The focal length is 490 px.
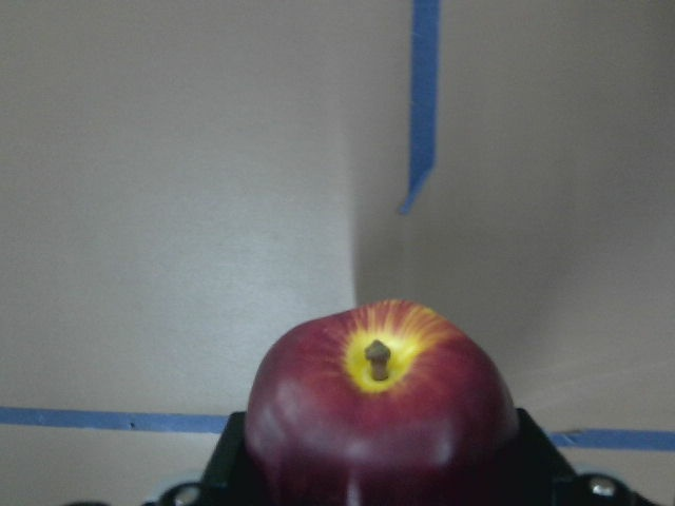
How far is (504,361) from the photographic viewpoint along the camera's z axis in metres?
0.203

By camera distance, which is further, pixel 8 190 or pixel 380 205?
pixel 8 190

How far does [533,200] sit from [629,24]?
0.217ft

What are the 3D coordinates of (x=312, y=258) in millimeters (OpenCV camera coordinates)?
(-11, 2, 203)

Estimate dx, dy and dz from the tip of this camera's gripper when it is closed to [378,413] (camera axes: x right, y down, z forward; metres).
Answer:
(-0.002, -0.018, -0.039)

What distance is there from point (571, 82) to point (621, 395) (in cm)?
12.7

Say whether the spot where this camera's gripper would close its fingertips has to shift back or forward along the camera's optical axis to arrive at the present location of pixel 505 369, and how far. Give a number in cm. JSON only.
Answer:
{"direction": "forward", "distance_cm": 4.4}

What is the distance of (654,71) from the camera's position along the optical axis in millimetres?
168

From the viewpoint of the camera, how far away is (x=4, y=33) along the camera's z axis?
19.5 cm

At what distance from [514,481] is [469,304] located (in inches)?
3.18

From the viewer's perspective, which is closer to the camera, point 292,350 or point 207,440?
point 292,350

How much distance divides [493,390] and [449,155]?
0.090m

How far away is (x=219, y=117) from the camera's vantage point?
0.630 feet

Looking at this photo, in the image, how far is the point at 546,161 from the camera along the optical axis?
18.0 cm

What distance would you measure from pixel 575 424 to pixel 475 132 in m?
0.130

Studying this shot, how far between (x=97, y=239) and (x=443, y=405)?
0.544ft

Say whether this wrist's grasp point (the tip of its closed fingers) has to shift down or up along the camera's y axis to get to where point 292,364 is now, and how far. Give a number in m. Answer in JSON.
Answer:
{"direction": "up", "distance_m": 0.027}

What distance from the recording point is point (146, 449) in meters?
0.241

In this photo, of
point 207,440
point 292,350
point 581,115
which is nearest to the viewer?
point 292,350

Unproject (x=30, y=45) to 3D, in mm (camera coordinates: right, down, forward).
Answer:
(-124, -83, 195)

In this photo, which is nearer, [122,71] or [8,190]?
[122,71]

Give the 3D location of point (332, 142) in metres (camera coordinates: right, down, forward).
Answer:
(-0.003, -0.042, 0.189)

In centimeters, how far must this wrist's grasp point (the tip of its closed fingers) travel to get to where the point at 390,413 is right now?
4.3

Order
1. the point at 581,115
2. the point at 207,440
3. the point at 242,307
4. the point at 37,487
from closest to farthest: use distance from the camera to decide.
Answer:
the point at 581,115 → the point at 242,307 → the point at 207,440 → the point at 37,487

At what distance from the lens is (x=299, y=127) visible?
18.9 cm

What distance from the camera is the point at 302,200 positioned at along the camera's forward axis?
0.197 m

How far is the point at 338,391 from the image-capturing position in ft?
0.417
